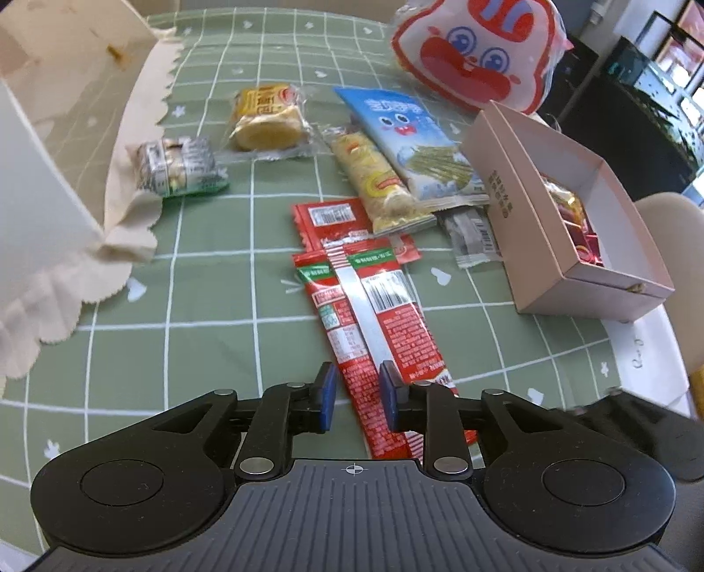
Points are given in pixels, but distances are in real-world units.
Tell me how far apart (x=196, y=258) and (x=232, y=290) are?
33mm

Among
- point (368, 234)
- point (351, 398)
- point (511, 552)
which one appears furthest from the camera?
point (368, 234)

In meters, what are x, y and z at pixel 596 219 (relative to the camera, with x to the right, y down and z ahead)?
(0.313, -0.092, 0.332)

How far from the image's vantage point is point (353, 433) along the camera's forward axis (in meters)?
0.159

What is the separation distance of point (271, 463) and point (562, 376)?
23.2 cm

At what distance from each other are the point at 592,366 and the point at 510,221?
0.144 m

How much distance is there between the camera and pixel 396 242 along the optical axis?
21.9 cm

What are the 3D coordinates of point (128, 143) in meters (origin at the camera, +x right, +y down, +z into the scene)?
(-0.187, -0.122, 0.206)

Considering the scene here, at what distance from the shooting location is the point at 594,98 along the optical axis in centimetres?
144.6

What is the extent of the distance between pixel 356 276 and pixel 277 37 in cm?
44.4

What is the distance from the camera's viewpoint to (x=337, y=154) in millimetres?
246

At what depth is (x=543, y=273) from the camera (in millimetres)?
201

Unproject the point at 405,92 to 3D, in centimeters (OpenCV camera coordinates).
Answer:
(6.8, -25.7, 36.7)

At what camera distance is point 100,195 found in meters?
0.184

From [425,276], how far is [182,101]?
11.43 inches

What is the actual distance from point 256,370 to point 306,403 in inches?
3.08

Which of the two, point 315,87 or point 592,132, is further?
point 592,132

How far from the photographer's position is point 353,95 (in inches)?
10.22

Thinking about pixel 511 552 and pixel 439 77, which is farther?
pixel 439 77

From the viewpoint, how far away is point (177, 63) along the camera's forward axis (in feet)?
0.982

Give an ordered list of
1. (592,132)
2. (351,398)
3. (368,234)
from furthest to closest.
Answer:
(592,132) > (368,234) > (351,398)

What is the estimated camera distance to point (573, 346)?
225 mm

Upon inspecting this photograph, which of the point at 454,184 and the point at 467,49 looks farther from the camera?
the point at 467,49
